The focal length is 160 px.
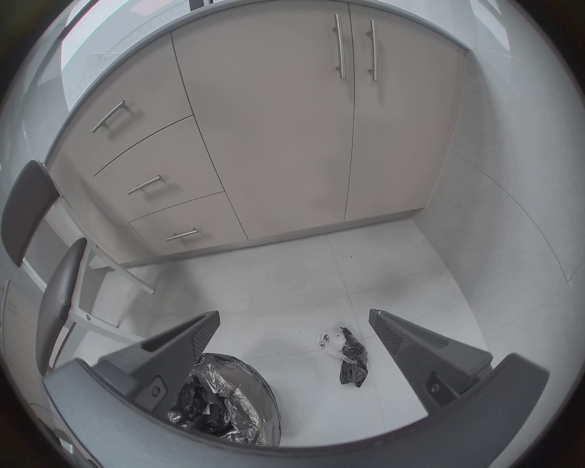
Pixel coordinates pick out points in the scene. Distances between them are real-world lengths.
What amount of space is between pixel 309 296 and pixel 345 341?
0.678ft

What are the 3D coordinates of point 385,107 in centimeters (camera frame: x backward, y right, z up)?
(-30.1, 24.2, 32.7)

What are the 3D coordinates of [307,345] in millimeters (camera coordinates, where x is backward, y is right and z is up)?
(-429, 47, -344)

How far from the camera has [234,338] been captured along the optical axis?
1.516 feet

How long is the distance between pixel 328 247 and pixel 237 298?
1.394 ft

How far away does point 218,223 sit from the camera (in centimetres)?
52.5

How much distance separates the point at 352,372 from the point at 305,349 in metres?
0.16

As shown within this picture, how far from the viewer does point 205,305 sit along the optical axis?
551 millimetres

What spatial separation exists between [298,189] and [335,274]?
1.126 feet

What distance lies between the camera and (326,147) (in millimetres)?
381

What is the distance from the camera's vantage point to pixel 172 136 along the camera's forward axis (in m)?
0.29

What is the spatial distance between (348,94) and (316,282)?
1.910 feet

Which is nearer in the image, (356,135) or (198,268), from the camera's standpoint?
(356,135)

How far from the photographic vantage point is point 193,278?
0.64 meters

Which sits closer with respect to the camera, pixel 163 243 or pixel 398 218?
pixel 163 243

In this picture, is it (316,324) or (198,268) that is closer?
(316,324)

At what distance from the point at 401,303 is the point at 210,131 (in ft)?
2.55

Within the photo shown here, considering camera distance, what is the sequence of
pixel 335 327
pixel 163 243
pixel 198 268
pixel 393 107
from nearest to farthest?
pixel 393 107, pixel 335 327, pixel 163 243, pixel 198 268

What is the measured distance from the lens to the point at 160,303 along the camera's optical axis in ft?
1.84

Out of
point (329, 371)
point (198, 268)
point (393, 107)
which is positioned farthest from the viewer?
point (198, 268)

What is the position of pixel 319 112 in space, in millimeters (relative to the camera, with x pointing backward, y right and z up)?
(-312, 64, 286)

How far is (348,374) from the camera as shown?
0.32 meters

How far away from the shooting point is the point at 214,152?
0.35 metres
